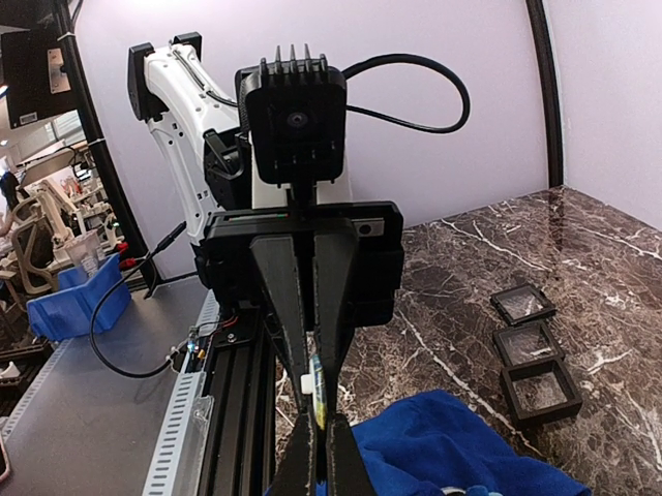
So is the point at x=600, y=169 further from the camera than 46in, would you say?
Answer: nope
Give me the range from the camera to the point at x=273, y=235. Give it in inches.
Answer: About 6.5in from the camera.
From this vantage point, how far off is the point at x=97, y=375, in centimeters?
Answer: That's 49.5cm.
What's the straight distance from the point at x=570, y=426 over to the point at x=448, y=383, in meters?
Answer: My estimate is 0.142m.
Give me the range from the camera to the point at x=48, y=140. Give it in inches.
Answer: It's 138.0in away.
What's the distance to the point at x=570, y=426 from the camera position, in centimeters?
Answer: Somewhere near 24.7cm.
